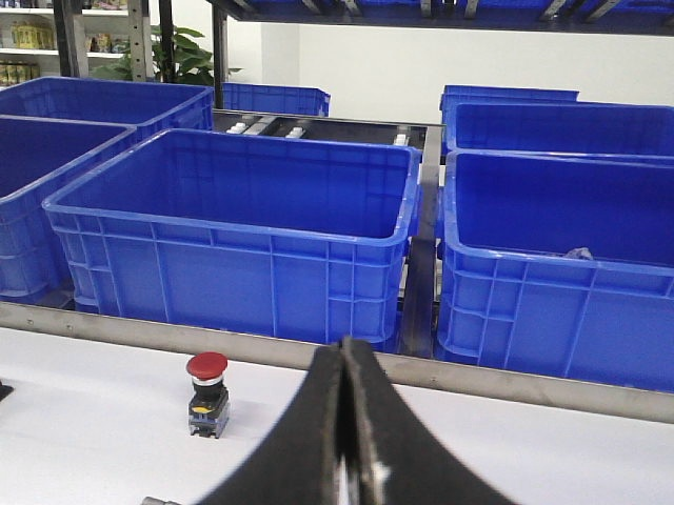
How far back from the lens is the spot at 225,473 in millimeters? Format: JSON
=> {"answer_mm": 468}
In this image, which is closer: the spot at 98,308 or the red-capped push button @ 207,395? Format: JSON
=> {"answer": "red-capped push button @ 207,395"}
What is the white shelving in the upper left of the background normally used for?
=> Shelving of this kind is normally used for storing or displaying goods.
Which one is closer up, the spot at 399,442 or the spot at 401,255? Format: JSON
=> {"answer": "spot at 399,442"}
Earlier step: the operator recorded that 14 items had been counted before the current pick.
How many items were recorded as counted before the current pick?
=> It was recorded that 14 items had been counted before the current pick.
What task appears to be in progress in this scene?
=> The task appears to be picking small items from the white surface, possibly to sort them into the blue bins.
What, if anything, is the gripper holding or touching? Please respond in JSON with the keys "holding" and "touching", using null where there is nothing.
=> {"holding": null, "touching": null}
